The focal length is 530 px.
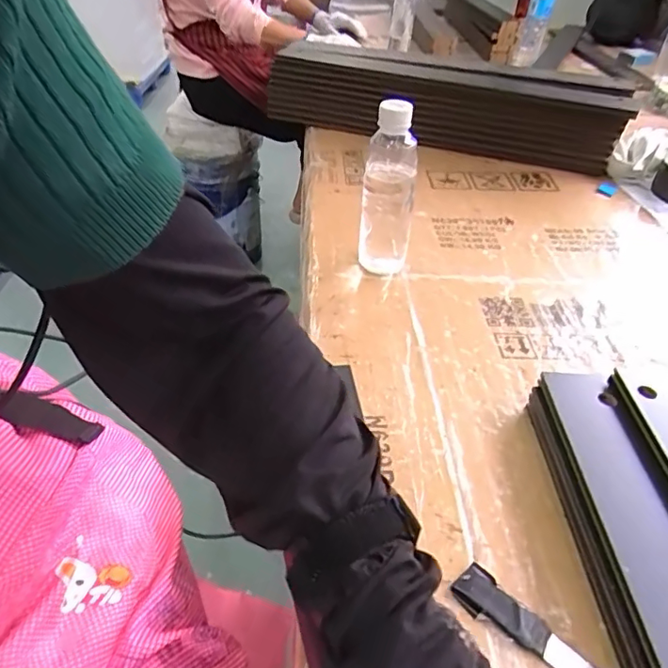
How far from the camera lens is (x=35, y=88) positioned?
0.577 ft

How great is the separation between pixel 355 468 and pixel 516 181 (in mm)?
646

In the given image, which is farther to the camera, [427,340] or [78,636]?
[427,340]

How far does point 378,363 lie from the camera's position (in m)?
0.51

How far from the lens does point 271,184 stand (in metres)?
1.75

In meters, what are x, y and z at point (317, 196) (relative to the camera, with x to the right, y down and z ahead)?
(-0.023, -0.191, 0.740)

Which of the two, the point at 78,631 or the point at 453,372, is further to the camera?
the point at 453,372

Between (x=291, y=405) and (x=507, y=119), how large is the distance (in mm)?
698

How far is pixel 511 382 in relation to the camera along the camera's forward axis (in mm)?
494

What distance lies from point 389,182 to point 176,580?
0.40m

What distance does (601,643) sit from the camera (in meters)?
0.33

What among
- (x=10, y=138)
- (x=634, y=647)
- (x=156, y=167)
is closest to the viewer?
(x=10, y=138)

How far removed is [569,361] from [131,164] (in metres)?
0.45

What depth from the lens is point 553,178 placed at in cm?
77.7

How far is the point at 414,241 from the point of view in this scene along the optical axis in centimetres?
67.2

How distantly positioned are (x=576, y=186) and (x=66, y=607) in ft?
2.53

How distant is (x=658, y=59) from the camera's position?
1124 millimetres

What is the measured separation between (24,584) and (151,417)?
15.4cm

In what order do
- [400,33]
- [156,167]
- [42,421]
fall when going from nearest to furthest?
[156,167] < [42,421] < [400,33]

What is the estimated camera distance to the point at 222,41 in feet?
4.09

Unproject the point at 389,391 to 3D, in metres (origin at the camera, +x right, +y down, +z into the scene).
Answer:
(0.051, 0.053, 0.485)

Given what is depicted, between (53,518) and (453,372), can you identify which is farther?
(453,372)

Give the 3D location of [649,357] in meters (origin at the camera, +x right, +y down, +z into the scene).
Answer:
(0.355, 0.027, 0.599)
